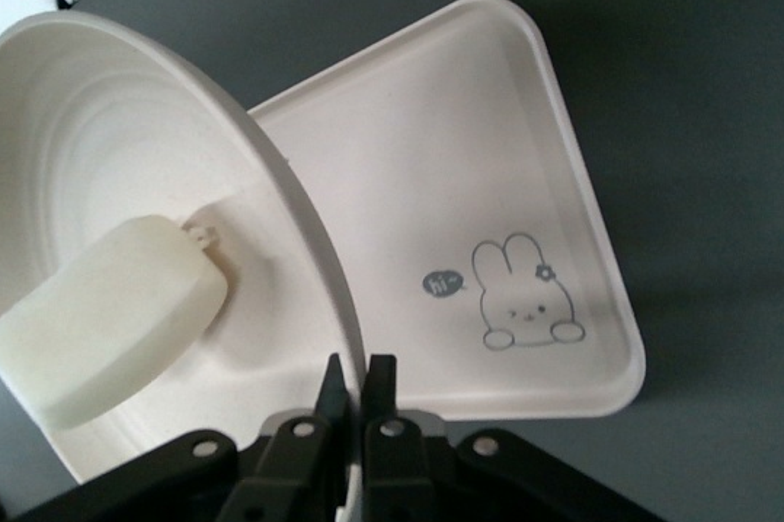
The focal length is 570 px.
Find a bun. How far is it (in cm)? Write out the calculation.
Pixel: (108, 319)
Opposite edges: (14, 396), (202, 249)
Span in pixels = sqrt((202 - 14)^2 + (396 - 249)^2) = 239 px
Physical span: about 7.5 cm
Distance = focal length * physical span / span in pixels = 570 * 7.5 / 239 = 17.9 cm
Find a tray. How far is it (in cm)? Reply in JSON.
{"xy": [413, 181], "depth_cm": 31.9}
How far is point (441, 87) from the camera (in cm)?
30.0
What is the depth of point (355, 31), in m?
0.323
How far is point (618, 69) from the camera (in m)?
0.252
